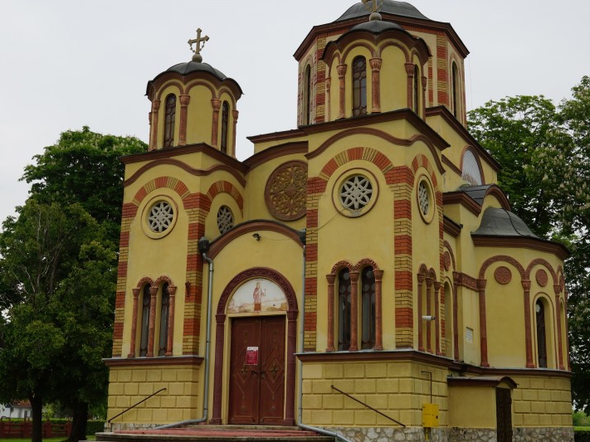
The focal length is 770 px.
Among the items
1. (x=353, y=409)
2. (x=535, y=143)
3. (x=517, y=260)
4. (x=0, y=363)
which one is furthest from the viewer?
(x=535, y=143)

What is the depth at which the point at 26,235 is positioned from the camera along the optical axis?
27854 millimetres

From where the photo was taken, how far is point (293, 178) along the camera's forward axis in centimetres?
2120

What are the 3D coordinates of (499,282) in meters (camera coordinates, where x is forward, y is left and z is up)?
(21.02, -5.59, -1.68)

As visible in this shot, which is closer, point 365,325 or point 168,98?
point 365,325

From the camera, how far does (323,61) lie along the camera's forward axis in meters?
21.6

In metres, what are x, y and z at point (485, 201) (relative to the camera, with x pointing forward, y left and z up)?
(22.72, -5.64, 0.59)

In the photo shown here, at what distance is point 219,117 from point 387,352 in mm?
8852

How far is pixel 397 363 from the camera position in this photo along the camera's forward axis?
52.9ft

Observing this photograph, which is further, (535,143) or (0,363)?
(535,143)

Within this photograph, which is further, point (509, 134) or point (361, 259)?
point (509, 134)

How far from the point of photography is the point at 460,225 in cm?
2048

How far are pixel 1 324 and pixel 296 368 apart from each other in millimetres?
13367

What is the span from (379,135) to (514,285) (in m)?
6.35

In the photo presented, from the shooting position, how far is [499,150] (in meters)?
31.4

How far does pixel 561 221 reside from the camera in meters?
27.5

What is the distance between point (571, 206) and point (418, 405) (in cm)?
1376

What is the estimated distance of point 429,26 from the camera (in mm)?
23849

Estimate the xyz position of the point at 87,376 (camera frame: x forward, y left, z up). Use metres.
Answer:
(25.77, 6.86, -5.13)

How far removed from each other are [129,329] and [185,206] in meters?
3.47

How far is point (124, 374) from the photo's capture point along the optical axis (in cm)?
1971

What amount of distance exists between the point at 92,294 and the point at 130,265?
6.36m

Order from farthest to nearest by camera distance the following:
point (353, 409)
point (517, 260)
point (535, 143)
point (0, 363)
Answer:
1. point (535, 143)
2. point (0, 363)
3. point (517, 260)
4. point (353, 409)
